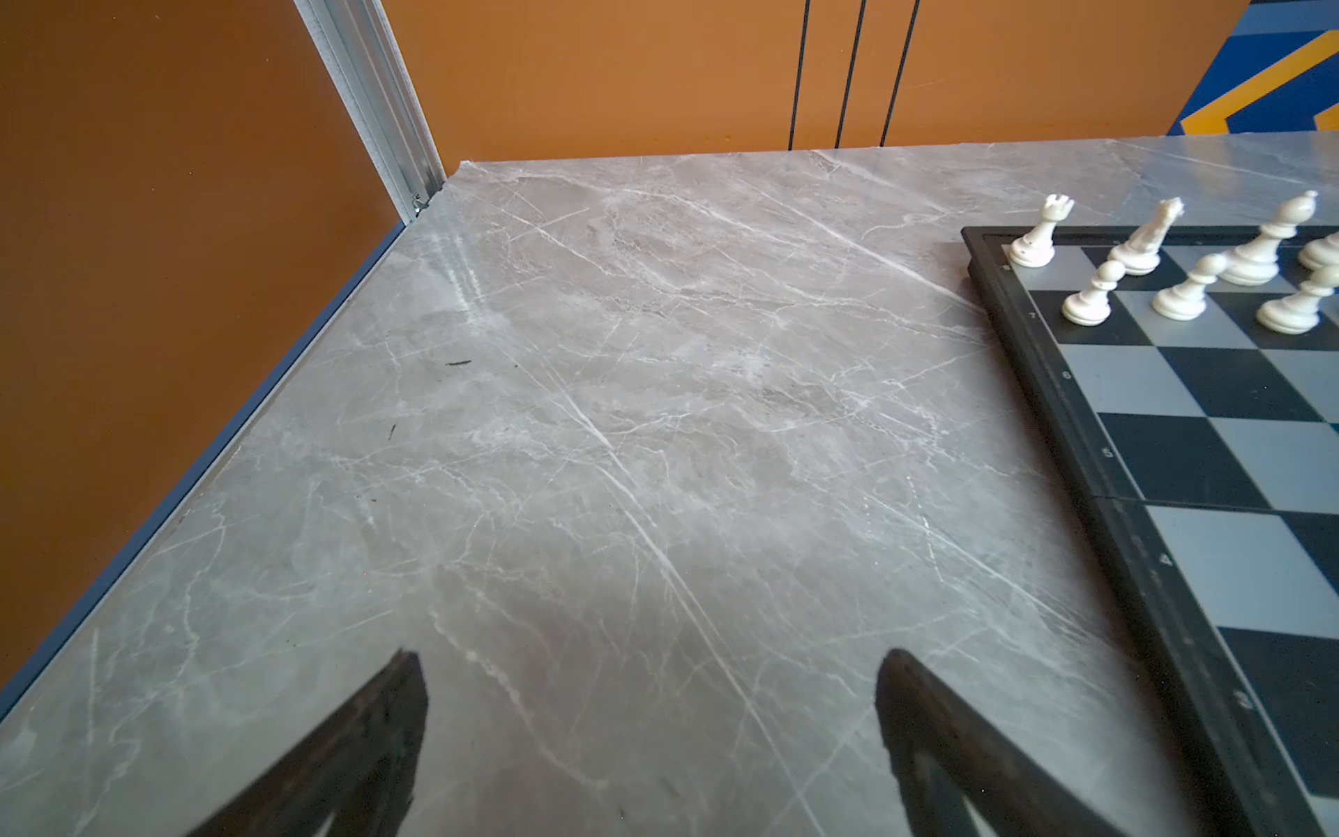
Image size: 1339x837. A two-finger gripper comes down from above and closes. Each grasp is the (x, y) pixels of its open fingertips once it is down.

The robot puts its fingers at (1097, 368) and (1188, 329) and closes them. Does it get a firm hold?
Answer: No

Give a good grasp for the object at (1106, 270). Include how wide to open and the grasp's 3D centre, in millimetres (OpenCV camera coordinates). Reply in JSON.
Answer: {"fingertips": [[1052, 308], [1126, 293]], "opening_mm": 34, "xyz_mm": [190, -44, 204]}

